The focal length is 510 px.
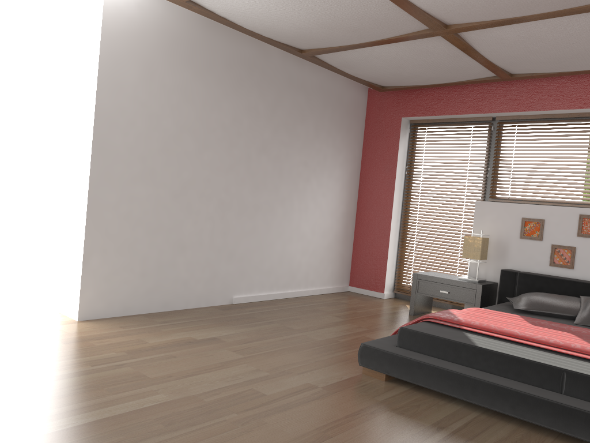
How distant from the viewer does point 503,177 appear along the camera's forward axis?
527cm

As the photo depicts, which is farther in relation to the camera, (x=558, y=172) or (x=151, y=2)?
(x=558, y=172)

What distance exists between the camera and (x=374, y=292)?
600cm

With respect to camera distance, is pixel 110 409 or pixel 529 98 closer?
pixel 110 409

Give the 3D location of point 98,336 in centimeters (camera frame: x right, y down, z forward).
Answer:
(-130, 76, 338)

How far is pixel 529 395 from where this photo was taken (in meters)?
2.47

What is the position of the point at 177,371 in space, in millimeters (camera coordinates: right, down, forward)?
(-656, 837, 2860)

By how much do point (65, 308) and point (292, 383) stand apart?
2.00 m

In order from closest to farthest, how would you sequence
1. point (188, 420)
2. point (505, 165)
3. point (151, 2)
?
1. point (188, 420)
2. point (151, 2)
3. point (505, 165)

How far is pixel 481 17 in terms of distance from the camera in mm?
3451

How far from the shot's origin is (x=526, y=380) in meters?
2.62

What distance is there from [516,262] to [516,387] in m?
2.59

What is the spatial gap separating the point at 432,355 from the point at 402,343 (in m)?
0.20

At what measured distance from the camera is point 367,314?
4.93m

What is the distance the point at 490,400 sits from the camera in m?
2.58

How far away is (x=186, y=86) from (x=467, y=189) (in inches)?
124

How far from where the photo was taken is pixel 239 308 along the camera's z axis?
467 cm

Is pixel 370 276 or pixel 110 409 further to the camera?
pixel 370 276

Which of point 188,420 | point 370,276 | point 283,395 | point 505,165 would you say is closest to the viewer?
point 188,420

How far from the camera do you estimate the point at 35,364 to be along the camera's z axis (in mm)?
2751

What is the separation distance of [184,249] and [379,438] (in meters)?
2.59

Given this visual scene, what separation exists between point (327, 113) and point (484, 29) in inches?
86.7

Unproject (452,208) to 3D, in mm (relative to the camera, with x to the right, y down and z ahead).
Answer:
(1723, -142, 5607)
